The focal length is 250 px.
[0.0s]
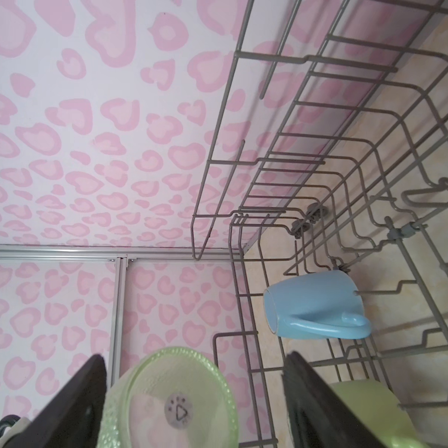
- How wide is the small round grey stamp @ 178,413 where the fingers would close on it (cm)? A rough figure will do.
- roughly 1 centimetre
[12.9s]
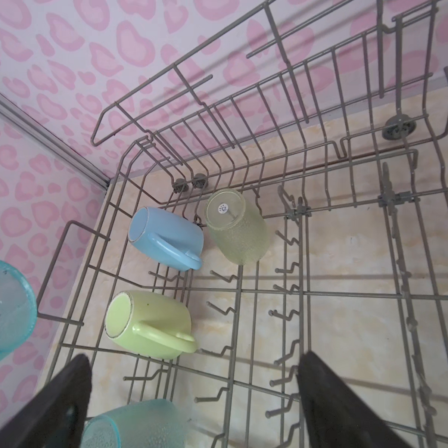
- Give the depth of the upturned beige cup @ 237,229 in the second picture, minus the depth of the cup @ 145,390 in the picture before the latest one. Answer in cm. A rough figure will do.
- 19 centimetres
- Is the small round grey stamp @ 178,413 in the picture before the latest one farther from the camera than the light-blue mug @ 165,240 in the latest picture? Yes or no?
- no
